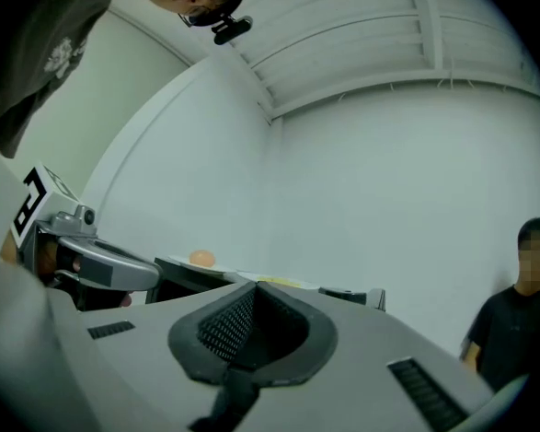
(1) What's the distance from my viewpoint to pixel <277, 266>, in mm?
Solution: 908 millimeters
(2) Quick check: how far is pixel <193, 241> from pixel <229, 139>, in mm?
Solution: 751 millimeters
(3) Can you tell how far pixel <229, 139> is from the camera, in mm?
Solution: 914 millimeters
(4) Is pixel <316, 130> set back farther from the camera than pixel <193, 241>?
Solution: Yes
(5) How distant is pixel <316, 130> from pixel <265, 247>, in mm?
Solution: 1083 millimeters
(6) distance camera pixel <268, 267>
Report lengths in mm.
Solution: 941 millimeters
